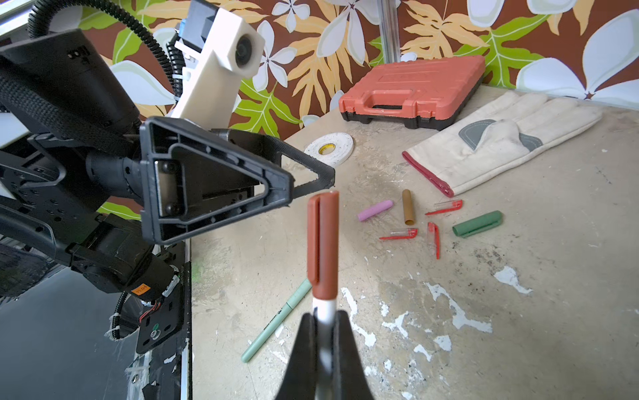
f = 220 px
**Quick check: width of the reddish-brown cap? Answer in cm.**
1.2 cm

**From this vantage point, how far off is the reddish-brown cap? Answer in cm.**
9.1 cm

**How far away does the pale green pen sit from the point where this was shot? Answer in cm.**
29.9 cm

